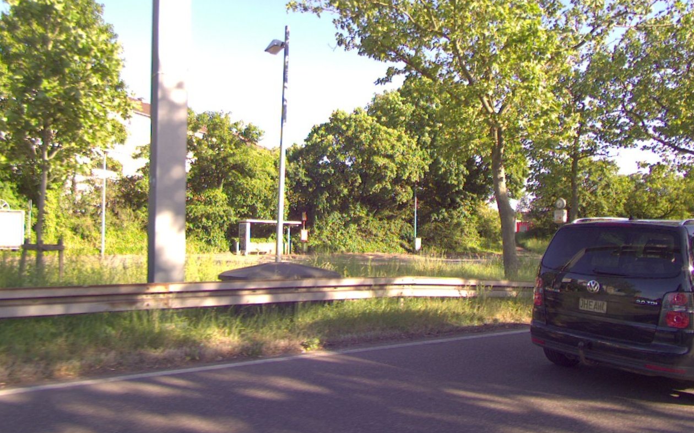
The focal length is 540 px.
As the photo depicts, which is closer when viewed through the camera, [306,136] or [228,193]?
[228,193]

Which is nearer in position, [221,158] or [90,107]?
[90,107]

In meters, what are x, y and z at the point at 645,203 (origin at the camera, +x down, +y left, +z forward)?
(-1.35, -33.75, 64.55)

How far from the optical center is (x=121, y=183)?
3588cm

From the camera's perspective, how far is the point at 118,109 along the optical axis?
9.60 meters

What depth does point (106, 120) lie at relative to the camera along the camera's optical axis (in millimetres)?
9407

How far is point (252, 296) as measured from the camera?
23.3ft

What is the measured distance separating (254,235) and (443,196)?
56.6 feet

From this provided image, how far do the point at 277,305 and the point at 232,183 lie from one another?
30580 millimetres

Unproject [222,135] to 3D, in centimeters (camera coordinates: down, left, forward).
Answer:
(-525, 840, 3599)

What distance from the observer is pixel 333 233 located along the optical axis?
42491 mm

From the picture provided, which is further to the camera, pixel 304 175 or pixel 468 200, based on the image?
pixel 468 200

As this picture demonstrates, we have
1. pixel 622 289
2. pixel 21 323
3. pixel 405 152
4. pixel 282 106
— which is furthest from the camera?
pixel 405 152

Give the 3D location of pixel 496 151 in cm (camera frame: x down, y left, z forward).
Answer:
(-169, -398, 1497)

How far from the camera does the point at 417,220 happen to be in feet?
155

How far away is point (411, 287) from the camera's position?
29.2 ft

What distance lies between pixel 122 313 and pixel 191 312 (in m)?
1.85

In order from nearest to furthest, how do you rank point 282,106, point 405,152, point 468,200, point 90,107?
point 90,107, point 282,106, point 405,152, point 468,200

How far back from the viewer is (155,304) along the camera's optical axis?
640cm

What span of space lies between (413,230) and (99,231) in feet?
82.4

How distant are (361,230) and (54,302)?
39473 mm

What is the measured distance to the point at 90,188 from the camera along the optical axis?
34.5 m

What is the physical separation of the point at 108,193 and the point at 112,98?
27.5 meters
